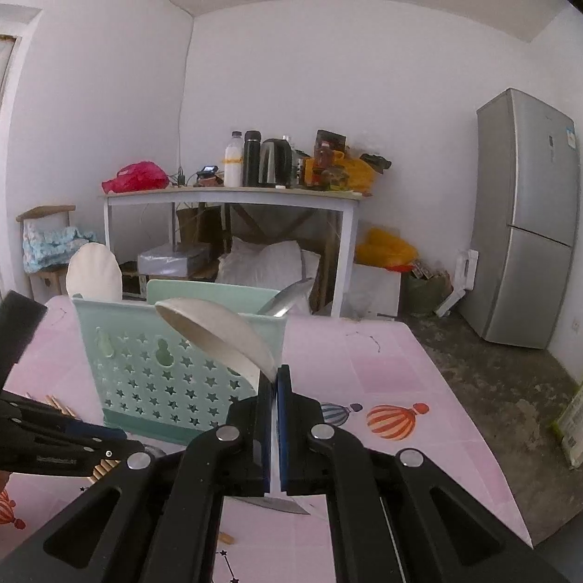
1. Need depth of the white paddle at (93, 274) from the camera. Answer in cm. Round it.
Around 23 cm
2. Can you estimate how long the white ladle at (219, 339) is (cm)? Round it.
Around 5 cm
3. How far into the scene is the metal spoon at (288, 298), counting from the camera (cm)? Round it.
Around 20 cm
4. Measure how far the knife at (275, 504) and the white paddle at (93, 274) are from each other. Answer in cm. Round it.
Around 26 cm
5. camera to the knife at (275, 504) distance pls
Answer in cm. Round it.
Around 19 cm
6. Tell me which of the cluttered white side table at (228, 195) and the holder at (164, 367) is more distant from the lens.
The cluttered white side table
